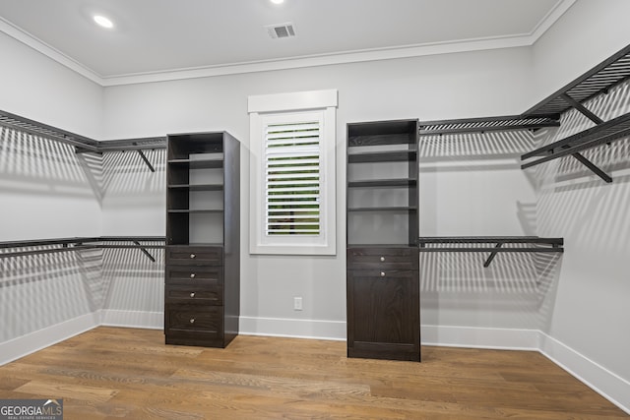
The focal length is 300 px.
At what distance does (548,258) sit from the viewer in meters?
2.49

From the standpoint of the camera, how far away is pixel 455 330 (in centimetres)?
271

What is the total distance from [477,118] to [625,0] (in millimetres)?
1014

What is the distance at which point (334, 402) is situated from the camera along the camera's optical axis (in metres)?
1.86

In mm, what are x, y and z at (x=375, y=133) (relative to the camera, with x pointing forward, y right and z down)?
(2764, 560, -710)

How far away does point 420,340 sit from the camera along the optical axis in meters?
2.59

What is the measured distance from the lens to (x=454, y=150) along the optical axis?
9.03ft

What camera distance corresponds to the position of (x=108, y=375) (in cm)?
220

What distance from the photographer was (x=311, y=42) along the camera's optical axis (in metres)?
2.74

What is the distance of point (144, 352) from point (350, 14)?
330 cm

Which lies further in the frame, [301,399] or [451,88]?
[451,88]

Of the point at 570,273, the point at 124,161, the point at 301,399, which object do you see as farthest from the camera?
the point at 124,161

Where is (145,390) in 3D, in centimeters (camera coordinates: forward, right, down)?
(200, -114, 121)

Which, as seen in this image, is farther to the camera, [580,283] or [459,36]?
[459,36]

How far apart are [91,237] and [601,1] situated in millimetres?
4677

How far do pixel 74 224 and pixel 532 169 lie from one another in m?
4.42

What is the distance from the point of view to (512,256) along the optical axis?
2652mm

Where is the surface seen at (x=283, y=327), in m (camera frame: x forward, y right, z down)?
(2.96, -0.32, 1.16)

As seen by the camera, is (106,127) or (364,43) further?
(106,127)

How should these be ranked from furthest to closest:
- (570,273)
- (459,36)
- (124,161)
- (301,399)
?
(124,161) → (459,36) → (570,273) → (301,399)

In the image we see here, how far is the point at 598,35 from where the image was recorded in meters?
1.95

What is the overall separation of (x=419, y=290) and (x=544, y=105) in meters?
1.69

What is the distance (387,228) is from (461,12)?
184 centimetres
